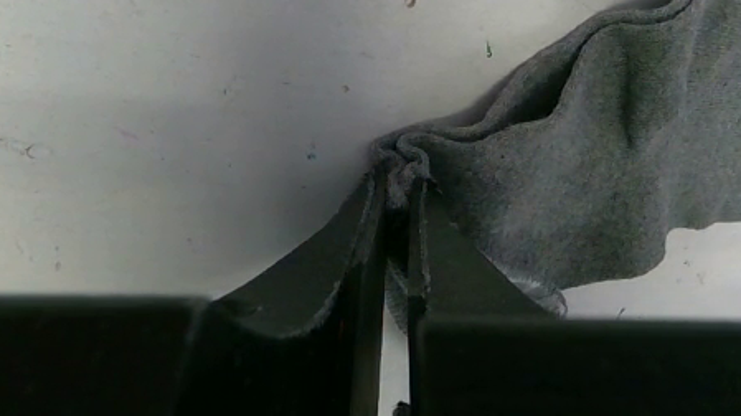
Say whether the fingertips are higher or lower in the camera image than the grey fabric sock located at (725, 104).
lower
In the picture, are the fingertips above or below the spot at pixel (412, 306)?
above
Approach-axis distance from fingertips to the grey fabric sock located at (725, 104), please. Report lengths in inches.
1.9
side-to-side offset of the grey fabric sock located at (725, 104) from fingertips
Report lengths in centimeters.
right 9.7
